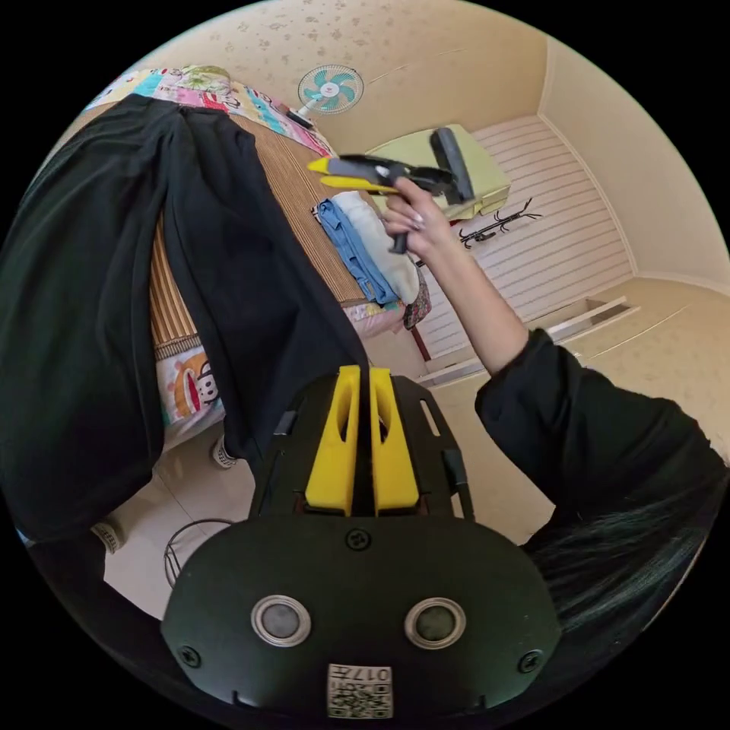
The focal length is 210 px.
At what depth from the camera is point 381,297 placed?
19.76 inches

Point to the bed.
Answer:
(171,300)

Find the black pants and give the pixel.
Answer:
(106,281)
